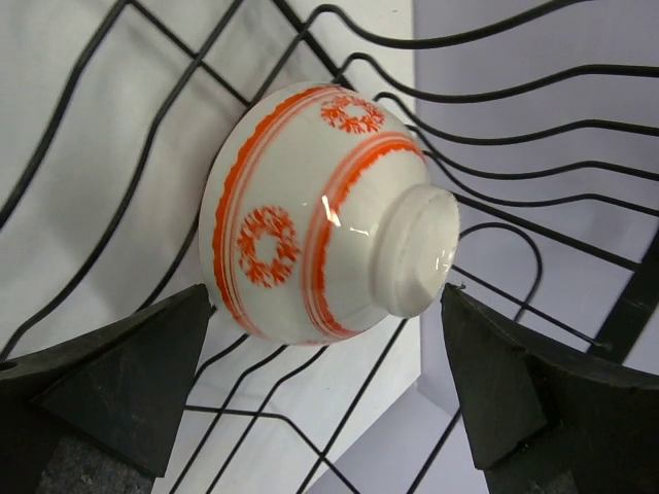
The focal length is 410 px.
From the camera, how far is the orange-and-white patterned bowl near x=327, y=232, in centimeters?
11.9 centimeters.
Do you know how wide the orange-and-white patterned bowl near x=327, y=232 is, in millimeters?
88 millimeters.
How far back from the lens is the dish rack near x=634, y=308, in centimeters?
18.4 centimeters.
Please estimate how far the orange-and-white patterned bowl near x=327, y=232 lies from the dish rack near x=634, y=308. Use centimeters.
15.7 centimeters.
